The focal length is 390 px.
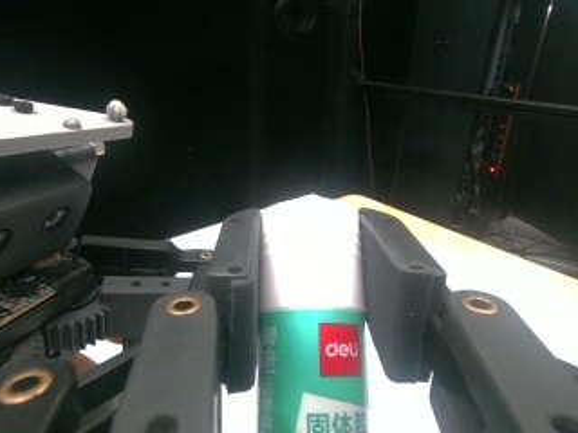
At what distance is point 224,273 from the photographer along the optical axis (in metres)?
0.070

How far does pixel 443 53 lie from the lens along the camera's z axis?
52.63 inches

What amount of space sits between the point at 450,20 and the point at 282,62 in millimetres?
561

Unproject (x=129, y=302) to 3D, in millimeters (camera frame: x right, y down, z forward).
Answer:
(-54, 29, 129)

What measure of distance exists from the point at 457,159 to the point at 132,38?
119.1cm

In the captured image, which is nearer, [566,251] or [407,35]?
[407,35]

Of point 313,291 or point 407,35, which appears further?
point 407,35

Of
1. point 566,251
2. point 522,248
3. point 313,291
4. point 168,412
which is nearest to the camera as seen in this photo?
point 168,412

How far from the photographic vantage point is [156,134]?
1.088 m

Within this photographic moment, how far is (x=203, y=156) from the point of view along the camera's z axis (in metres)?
1.209

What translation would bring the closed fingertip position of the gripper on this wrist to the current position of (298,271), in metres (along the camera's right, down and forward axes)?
(-0.001, 0.006, -0.026)

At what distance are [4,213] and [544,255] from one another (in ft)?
6.944

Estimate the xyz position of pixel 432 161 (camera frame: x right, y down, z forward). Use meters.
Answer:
(0.525, -0.203, 1.472)

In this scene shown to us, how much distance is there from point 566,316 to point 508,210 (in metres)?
1.790

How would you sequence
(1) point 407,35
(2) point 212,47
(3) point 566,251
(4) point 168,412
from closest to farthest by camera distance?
(4) point 168,412
(2) point 212,47
(1) point 407,35
(3) point 566,251

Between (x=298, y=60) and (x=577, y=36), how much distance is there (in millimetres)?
1158

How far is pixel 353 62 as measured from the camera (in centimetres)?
140.0

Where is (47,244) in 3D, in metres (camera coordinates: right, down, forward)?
(-0.077, 0.009, 0.121)

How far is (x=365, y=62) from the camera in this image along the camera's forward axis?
141.7cm

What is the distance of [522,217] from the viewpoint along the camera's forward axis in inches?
74.52

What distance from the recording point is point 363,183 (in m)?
1.581

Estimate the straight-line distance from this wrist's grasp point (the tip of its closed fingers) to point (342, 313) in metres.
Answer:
0.033

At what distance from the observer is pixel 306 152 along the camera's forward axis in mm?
1497

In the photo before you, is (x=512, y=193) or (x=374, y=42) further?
(x=512, y=193)

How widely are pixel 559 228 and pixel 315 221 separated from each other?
78.16 inches

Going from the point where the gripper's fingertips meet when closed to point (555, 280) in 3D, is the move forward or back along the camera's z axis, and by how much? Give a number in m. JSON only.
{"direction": "forward", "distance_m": 0.352}

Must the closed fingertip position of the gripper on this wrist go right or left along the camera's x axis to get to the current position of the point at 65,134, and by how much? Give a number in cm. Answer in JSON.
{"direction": "left", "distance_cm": 6.5}
